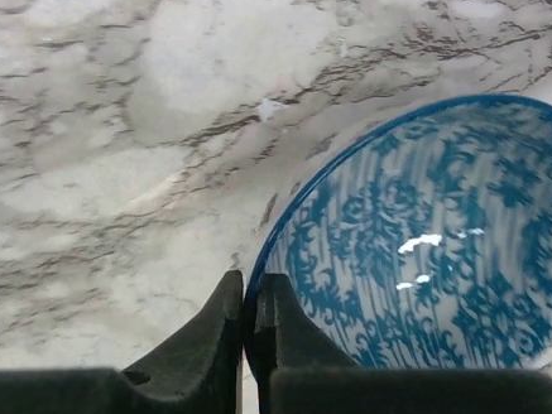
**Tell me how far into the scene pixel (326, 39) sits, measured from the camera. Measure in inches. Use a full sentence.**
The camera is separated from pixel (326, 39) by 6.9 in.

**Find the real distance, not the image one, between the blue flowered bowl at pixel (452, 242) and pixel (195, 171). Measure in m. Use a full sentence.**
The real-world distance between the blue flowered bowl at pixel (452, 242) and pixel (195, 171) is approximately 0.101 m.

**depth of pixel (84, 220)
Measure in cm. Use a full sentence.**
Pixel (84, 220) sits 20.0 cm from the camera.

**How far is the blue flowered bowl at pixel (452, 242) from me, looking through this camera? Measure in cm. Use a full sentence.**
The blue flowered bowl at pixel (452, 242) lies at roughly 18.5 cm from the camera.

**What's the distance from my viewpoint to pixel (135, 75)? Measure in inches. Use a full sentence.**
Pixel (135, 75) appears at a camera distance of 7.0 in.

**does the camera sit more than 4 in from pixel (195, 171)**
yes

